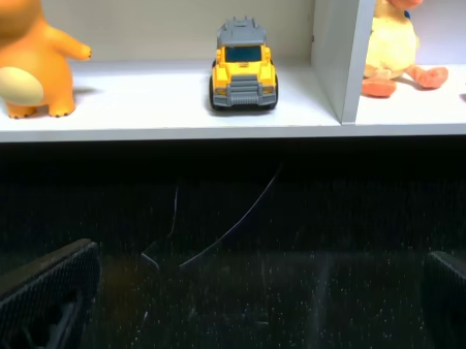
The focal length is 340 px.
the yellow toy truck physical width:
5cm.
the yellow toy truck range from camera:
29cm.
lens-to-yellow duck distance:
34cm.
